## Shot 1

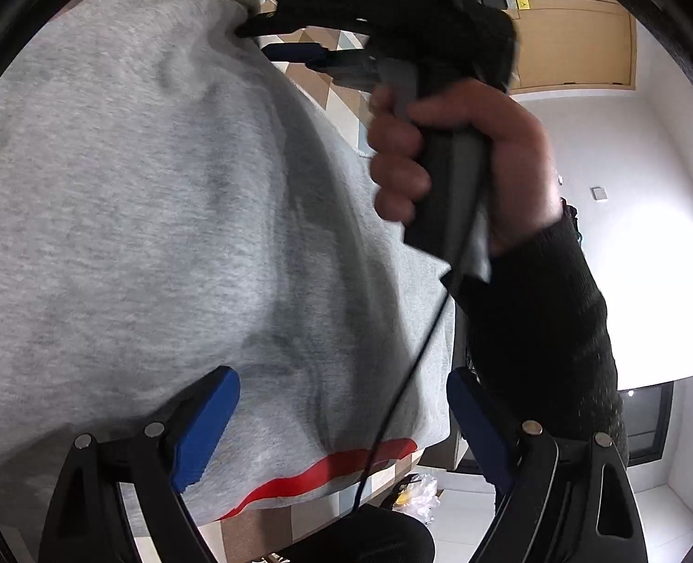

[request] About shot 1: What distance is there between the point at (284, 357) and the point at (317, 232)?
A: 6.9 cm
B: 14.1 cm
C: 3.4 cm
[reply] A
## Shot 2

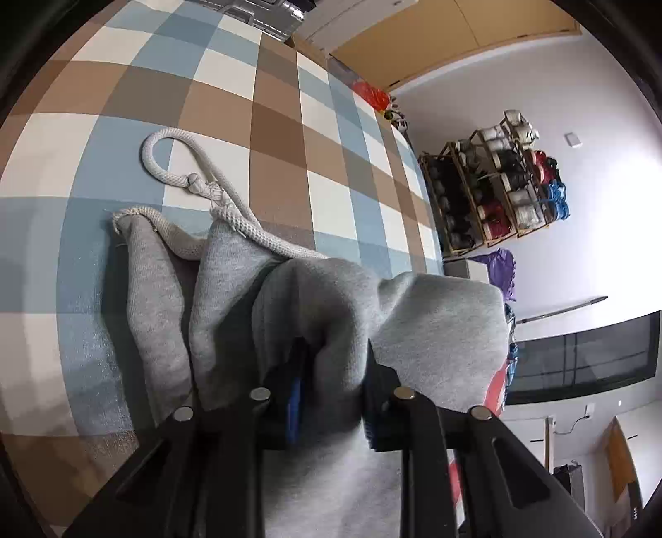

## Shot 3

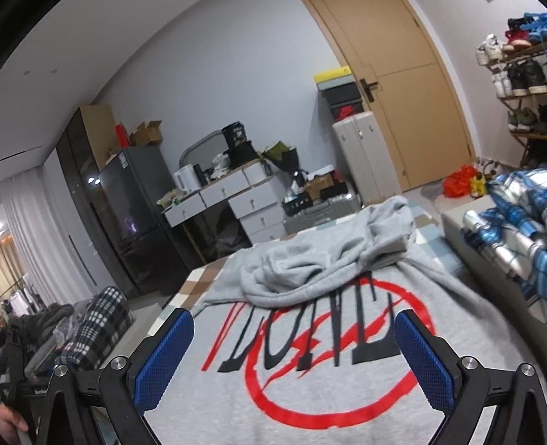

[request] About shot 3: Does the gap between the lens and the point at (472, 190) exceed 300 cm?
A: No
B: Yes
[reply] A
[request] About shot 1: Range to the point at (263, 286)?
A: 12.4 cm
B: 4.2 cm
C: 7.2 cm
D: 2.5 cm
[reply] A
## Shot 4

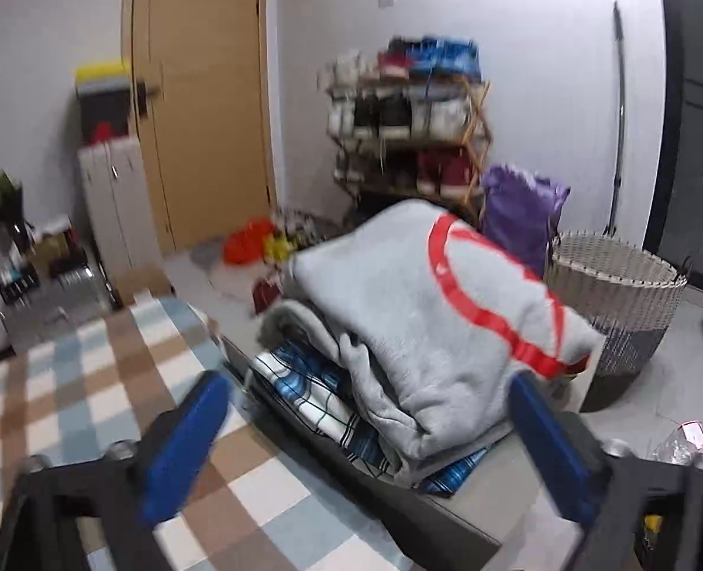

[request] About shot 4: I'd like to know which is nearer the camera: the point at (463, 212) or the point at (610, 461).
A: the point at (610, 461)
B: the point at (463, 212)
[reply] A
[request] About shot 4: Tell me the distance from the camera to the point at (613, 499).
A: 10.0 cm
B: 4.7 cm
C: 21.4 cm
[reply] B
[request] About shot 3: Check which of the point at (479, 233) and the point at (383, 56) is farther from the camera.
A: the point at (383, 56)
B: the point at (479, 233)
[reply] A
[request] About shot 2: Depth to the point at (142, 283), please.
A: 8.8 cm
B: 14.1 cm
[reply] A
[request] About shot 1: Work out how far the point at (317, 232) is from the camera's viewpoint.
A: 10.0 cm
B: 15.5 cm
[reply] B
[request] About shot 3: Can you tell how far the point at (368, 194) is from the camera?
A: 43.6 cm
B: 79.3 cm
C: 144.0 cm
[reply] C
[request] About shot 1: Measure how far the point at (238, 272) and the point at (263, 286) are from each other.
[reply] 1.6 cm
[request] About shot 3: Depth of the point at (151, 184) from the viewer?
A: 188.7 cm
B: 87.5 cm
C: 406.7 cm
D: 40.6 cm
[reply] A
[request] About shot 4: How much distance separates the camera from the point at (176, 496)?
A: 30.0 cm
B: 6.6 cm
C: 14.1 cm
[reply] B
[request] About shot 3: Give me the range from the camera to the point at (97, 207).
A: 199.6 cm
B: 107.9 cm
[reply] A
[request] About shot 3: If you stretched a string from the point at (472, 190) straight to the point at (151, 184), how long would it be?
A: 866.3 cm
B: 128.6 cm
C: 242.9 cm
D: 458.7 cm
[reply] C
